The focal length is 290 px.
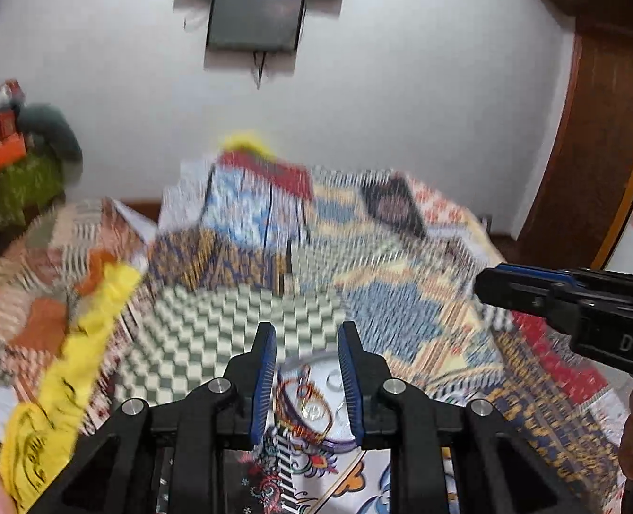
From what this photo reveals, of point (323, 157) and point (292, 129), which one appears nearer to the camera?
point (292, 129)

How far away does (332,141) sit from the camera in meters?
1.385

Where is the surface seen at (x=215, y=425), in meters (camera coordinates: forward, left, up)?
(0.065, 0.027, -0.045)

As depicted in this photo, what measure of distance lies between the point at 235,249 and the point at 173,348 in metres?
0.231

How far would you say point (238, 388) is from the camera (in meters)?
0.081

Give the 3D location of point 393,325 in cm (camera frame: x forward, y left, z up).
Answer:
(33.6, -9.3, -8.3)

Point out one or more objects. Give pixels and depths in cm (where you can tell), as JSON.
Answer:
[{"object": "yellow garment", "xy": [72, 365], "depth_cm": 25.6}, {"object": "round silver plate", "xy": [332, 370], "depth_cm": 27.2}, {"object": "cluttered stand", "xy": [10, 162]}]

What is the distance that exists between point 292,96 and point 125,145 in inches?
34.16

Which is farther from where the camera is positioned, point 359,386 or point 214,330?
point 214,330

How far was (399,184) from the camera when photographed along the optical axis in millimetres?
800

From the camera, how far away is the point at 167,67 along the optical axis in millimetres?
985

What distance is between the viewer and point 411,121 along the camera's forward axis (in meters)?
1.374

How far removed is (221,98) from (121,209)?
735mm

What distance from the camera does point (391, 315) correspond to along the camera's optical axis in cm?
34.5

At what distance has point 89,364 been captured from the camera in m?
0.262

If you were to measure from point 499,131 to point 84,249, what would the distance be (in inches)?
85.39

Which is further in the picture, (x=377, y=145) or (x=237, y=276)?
(x=377, y=145)

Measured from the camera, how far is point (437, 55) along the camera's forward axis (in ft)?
3.797
